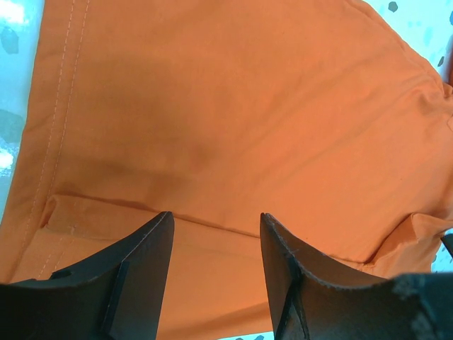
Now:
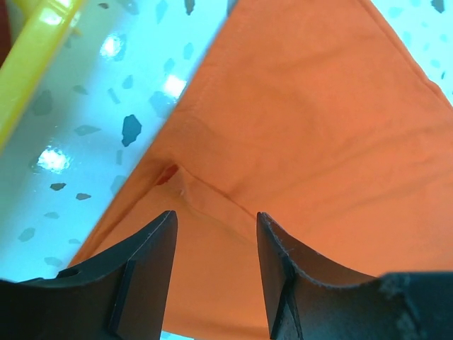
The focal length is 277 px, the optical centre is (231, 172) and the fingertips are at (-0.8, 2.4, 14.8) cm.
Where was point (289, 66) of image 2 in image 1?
[170, 26]
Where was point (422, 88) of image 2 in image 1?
[351, 12]
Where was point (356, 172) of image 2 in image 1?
[293, 131]
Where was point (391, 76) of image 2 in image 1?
[311, 6]
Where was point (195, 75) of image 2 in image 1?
[34, 74]
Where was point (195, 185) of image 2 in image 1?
[96, 209]
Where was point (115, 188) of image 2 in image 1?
out of view
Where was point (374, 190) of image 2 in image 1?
[318, 144]
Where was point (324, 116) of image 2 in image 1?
[238, 78]
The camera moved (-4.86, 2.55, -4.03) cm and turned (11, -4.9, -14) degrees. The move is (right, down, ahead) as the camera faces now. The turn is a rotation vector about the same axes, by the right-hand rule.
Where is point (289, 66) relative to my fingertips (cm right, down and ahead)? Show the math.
In image 1: (170, 26)
Lens distortion: small
Corrected for the turn = (170, 26) rotated by (-11, 4.9, 14) degrees = (226, 83)
Parallax in x = 226 − 289 = -63 px
Pixels from centre = 226 − 231 = -5 px
Depth = (focal length × move right − pixels from centre × move ahead) ÷ parallax = (277 × (-4.86) − (-5) × (-4.03)) ÷ (-63) = (-1346.22 − 20.15) ÷ (-63) = -1366.37 ÷ (-63) = 21.7 cm
Right of the camera = (x − centre x) × depth ÷ focal length = (289 − 231) × 21.7 ÷ 277 = 4.5 cm
Down from the camera = (y − centre y) × depth ÷ focal length = (66 − 172) × 21.7 ÷ 277 = -8.3 cm
From the fingertips = (right, down, depth) − fingertips = (4.5, -8.3, 21.7) − (-0.8, 2.4, 14.8) = (5.3, -10.7, 6.9) cm
Is that point where the fingertips would close? no
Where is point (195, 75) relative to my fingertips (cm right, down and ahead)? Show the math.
In image 1: (34, 74)
Lens distortion: small
Corrected for the turn = (34, 74) rotated by (-11, 4.9, 14) degrees = (97, 97)
Parallax in x = 97 − 195 = -98 px
Pixels from centre = 97 − 231 = -134 px
Depth = (focal length × move right − pixels from centre × move ahead) ÷ parallax = (277 × (-4.86) − (-134) × (-4.03)) ÷ (-98) = (-1346.22 − 540.02) ÷ (-98) = -1886.24 ÷ (-98) = 19.2 cm
Right of the camera = (x − centre x) × depth ÷ focal length = (195 − 231) × 19.2 ÷ 277 = -2.5 cm
Down from the camera = (y − centre y) × depth ÷ focal length = (75 − 172) × 19.2 ÷ 277 = -6.7 cm
From the fingertips = (right, down, depth) − fingertips = (-2.5, -6.7, 19.2) − (-0.8, 2.4, 14.8) = (-1.7, -9.1, 4.4) cm
Is that point where the fingertips would close? no
